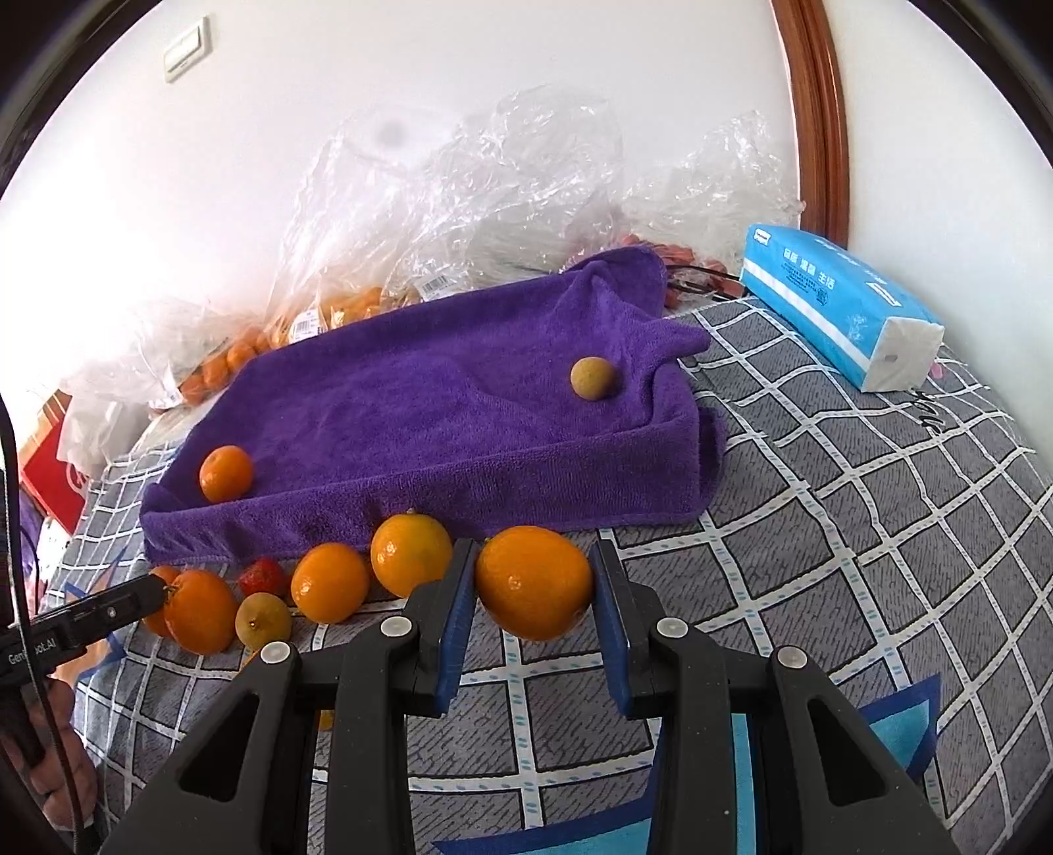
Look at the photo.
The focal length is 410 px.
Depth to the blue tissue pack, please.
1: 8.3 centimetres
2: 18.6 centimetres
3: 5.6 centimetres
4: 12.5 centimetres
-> 2
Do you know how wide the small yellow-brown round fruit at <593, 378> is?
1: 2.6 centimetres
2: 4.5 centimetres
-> 1
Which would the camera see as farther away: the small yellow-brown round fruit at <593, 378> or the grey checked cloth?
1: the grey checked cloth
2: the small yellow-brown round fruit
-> 2
